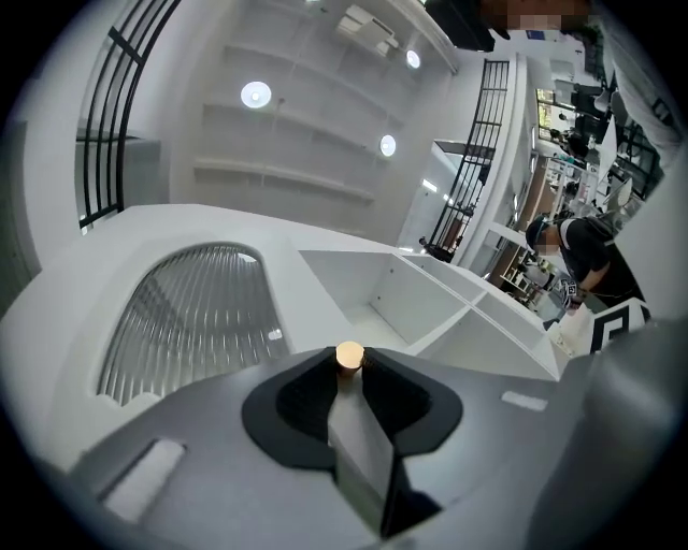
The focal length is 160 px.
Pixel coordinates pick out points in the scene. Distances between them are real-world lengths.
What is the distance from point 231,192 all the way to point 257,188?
0.611 metres

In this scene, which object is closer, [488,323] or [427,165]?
[488,323]

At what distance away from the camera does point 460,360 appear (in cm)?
36.3

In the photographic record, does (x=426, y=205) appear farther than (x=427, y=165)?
Yes

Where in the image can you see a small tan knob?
(349, 356)

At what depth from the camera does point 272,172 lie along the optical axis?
10.667 ft

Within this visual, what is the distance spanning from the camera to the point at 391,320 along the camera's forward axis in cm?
57.0

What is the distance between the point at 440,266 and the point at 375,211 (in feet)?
15.225

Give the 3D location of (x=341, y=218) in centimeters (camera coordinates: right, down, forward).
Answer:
(-14.0, -162.5, 471.3)

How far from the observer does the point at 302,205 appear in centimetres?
400.8

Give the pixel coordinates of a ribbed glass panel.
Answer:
[194,313]

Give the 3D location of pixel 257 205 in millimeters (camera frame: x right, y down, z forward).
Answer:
(-2141, -1627, 3485)

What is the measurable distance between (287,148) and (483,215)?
15.098 feet

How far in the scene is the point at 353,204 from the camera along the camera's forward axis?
4.625m

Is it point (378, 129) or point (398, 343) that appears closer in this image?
point (398, 343)

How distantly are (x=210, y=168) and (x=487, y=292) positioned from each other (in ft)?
15.427

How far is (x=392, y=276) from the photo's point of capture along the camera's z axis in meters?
0.566

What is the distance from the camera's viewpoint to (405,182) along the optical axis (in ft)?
14.517

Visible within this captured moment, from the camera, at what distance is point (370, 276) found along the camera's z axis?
1.835ft
